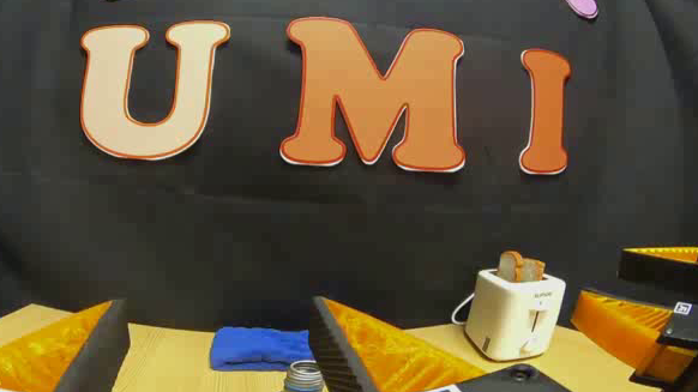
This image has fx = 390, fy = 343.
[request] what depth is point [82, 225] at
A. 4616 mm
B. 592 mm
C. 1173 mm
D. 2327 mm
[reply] B
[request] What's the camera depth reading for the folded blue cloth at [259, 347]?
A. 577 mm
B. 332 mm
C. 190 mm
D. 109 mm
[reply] A
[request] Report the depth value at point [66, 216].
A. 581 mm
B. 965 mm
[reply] A
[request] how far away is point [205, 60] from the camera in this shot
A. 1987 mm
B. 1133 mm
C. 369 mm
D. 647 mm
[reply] D
